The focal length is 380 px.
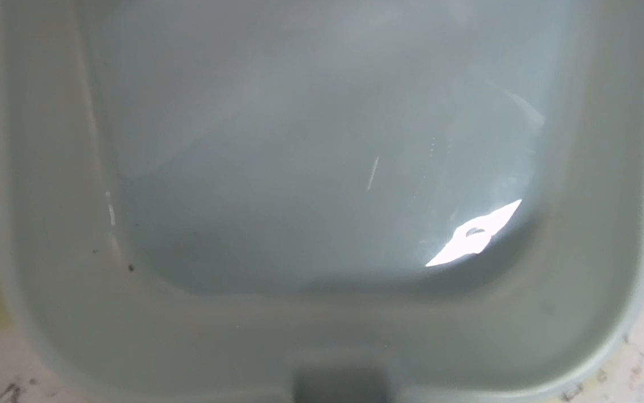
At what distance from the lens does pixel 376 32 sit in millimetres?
85

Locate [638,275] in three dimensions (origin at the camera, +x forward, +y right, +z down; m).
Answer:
(0.100, 0.085, 0.018)

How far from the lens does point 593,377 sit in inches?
4.13

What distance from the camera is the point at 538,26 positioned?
0.09 meters

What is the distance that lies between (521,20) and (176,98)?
84 mm

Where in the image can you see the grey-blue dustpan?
(329, 67)

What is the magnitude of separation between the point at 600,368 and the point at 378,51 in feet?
0.32

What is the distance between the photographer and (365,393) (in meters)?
0.08

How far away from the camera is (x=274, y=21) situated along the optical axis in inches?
3.36

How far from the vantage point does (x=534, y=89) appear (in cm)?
8.9

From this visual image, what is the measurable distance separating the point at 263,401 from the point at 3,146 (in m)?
0.08

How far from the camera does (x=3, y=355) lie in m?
0.10

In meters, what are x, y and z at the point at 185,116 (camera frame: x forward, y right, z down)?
(0.090, -0.032, -0.019)

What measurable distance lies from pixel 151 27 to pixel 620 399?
0.495 ft

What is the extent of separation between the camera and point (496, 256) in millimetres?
98
